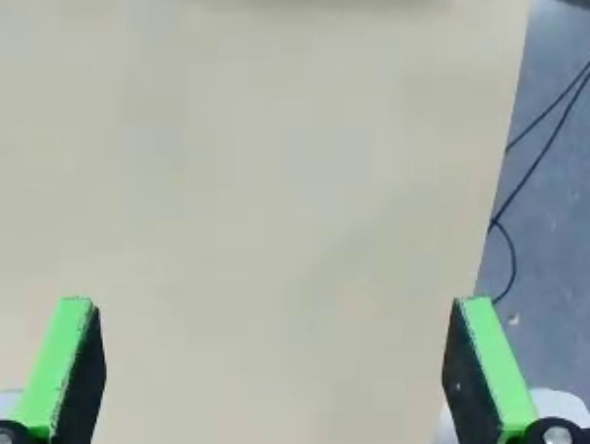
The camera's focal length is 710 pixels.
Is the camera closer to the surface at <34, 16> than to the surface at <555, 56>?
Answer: yes
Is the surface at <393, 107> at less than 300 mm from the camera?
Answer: no
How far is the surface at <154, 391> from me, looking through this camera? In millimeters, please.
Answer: 458
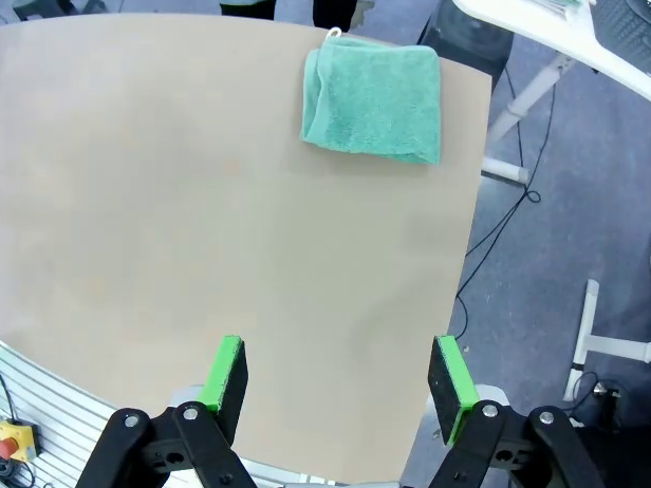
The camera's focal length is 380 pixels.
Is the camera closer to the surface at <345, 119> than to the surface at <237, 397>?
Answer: no
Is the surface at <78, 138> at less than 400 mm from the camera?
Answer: no
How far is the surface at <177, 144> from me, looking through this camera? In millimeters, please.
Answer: 486
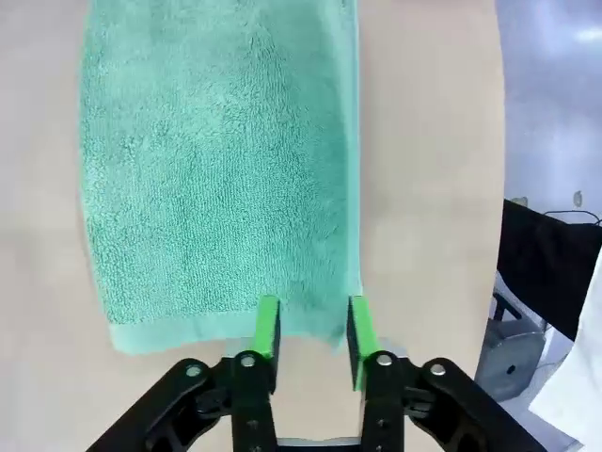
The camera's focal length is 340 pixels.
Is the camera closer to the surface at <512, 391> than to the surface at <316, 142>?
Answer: no
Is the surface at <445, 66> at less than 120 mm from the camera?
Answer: no
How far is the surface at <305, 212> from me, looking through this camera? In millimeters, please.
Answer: 196
